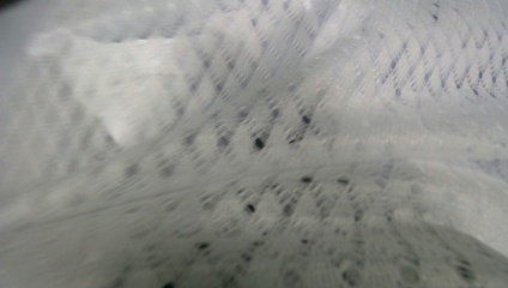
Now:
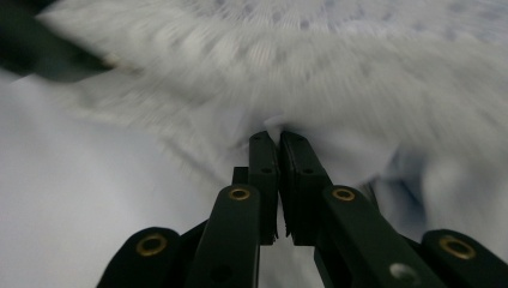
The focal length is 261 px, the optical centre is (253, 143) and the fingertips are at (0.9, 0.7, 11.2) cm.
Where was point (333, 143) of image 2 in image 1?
[221, 244]
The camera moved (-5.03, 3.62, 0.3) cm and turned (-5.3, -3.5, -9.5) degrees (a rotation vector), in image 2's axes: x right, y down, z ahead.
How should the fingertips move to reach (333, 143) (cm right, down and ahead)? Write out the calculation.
Same point in image 1: (221, 244)
Lens distortion: small
Without the rotation = (221, 244) rotated by (5.3, 3.5, 9.5) degrees = (224, 212)
Disparity in x = 224 − 333 = -109 px
Pixels from centre = 224 − 253 = -29 px
Depth = (focal length × move right − pixels from centre × move ahead) / disparity = (261 × (-5.03) − (-29) × 0.3) / (-109) = (-1312.83 − (-8.7)) / (-109) = -1304.13 / (-109) = 12.0 cm
Right of the camera = (x − centre x) × depth / focal length = (333 − 253) × 12.0 / 261 = 3.7 cm
Down from the camera = (y − centre y) × depth / focal length = (143 − 143) × 12.0 / 261 = 0.0 cm
Offset = (right, down, depth) − fingertips = (3.7, 0.0, 12.0) − (0.9, 0.7, 11.2) = (2.8, -0.7, 0.8) cm
Between the fingers? maybe
